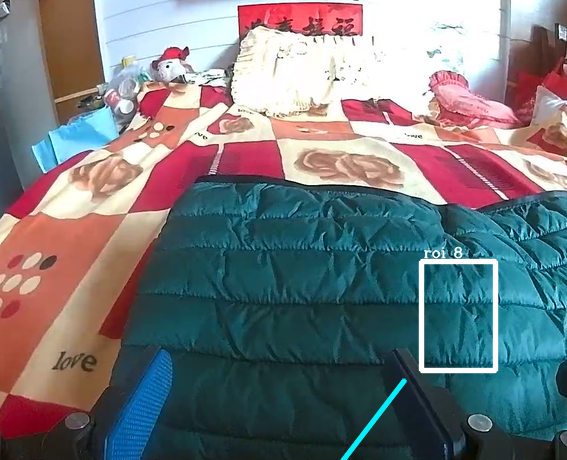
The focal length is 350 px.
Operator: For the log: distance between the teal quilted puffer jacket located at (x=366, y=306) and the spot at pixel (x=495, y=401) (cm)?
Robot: 9.8 centimetres.
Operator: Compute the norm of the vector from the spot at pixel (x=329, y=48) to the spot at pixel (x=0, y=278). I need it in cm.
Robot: 125.9 centimetres.
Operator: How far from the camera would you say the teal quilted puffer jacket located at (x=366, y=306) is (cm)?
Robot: 19.8 centimetres.
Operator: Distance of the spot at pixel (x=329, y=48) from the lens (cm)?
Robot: 119.1 centimetres.
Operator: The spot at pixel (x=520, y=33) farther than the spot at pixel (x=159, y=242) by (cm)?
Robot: 78.9 centimetres.
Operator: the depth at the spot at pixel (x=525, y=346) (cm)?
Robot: 16.8 centimetres.
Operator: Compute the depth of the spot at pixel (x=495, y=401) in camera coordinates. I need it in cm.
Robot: 14.7 centimetres.
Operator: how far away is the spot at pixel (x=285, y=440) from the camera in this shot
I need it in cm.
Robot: 15.2 centimetres.
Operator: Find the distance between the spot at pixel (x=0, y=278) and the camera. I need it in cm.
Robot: 38.8 centimetres.
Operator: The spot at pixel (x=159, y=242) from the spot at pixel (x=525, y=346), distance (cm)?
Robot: 28.2 centimetres.
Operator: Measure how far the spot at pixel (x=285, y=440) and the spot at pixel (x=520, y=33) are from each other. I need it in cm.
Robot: 169.1 centimetres.
